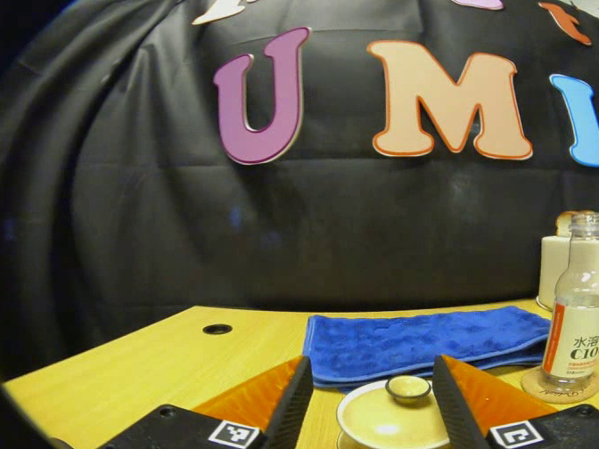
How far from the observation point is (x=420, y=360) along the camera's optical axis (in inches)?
8.99

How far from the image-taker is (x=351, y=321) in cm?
37.2

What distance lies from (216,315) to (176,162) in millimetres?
386

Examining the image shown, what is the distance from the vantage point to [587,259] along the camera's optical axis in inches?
5.64

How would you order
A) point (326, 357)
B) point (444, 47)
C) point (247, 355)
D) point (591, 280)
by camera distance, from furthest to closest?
1. point (444, 47)
2. point (247, 355)
3. point (326, 357)
4. point (591, 280)

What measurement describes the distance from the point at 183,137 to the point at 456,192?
0.605 metres

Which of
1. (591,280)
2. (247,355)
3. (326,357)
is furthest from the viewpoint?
(247,355)

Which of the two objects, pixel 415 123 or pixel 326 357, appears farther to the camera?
pixel 415 123

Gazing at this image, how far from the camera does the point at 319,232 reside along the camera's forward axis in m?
0.540

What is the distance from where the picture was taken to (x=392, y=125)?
1.588 feet

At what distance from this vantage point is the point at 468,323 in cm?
29.7

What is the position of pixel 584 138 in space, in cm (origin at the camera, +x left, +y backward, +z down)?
(-61.0, -36.9, -24.6)

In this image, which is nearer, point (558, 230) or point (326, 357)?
point (326, 357)

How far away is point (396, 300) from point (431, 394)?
1.360 ft

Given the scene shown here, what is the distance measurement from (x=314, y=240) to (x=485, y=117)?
0.444 m

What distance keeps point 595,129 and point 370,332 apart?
725 millimetres

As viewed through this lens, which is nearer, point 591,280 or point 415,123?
point 591,280

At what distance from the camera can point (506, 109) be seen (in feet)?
1.397

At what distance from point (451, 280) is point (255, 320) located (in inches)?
15.38

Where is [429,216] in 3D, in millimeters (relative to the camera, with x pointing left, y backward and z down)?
(-237, -486, -18)

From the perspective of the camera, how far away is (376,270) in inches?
20.42

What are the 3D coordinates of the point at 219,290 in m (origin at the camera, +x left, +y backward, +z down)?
(0.181, -0.598, 0.159)

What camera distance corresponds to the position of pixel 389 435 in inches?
4.04
